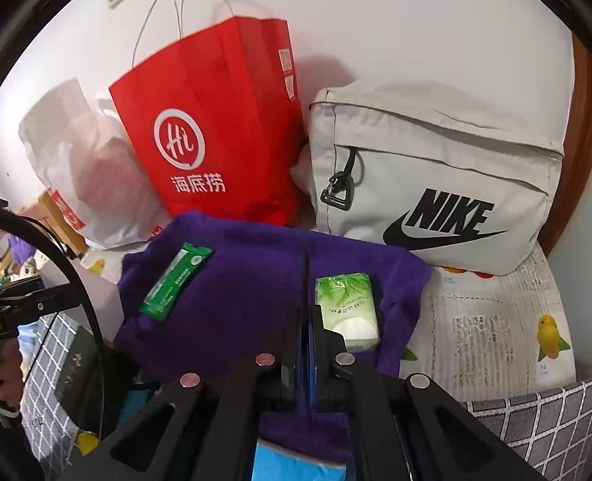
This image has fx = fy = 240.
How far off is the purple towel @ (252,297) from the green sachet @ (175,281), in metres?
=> 0.118 meters
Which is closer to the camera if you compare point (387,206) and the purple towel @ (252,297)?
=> Point (387,206)
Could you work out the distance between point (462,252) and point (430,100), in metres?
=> 0.168 meters
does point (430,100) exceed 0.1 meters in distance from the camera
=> Yes
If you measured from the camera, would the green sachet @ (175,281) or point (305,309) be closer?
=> Point (305,309)
